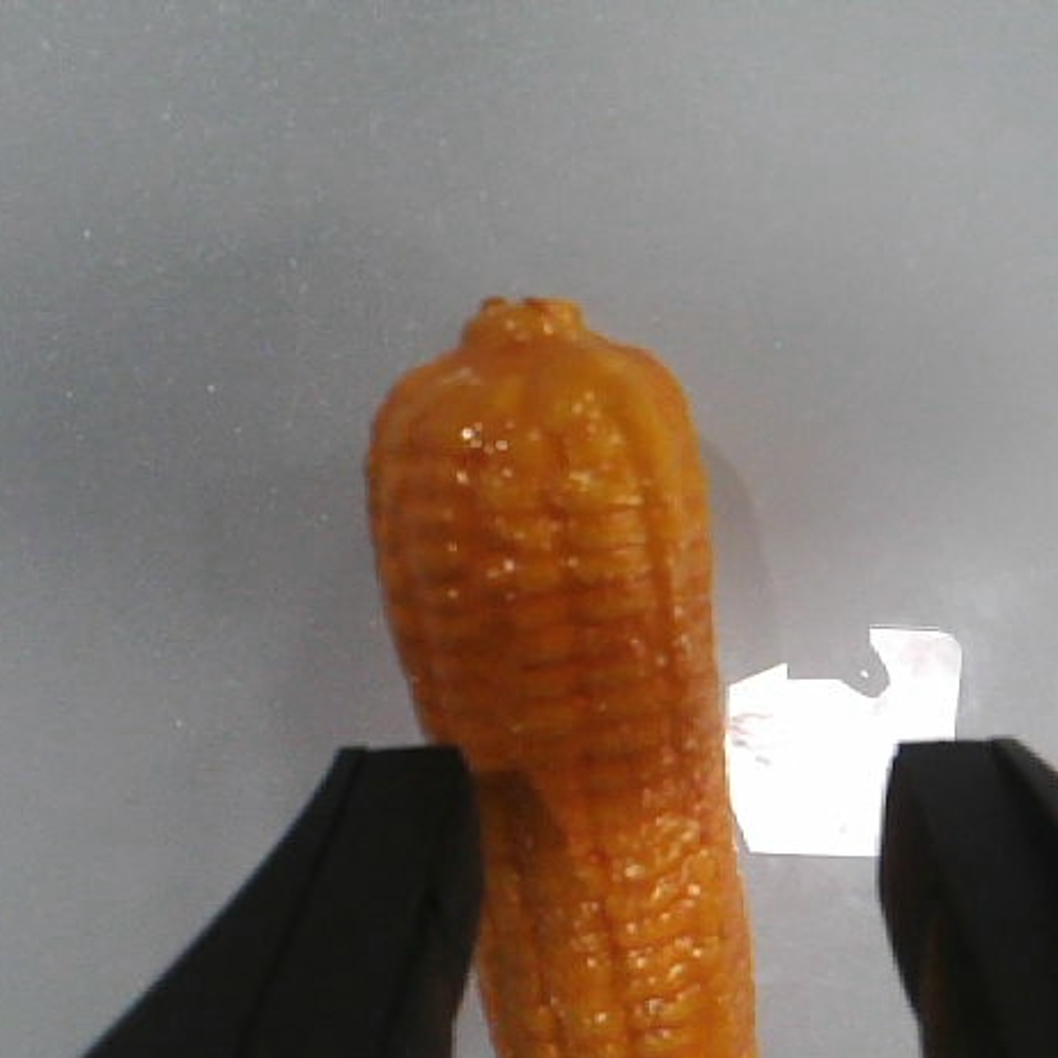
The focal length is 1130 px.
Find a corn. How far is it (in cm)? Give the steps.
Position in the image: (538, 503)
Endpoints: (422, 718), (719, 690)
Size in pixels = √((719 − 422)² + (718 − 690)²) = 298 px
True size ≈ 3.7 cm
Distance from the camera = focal length × true size ÷ size in pixels = 1130 × 3.7 ÷ 298 = 14.0 cm
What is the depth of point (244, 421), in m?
0.173
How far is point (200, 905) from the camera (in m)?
0.186
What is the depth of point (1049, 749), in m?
0.185
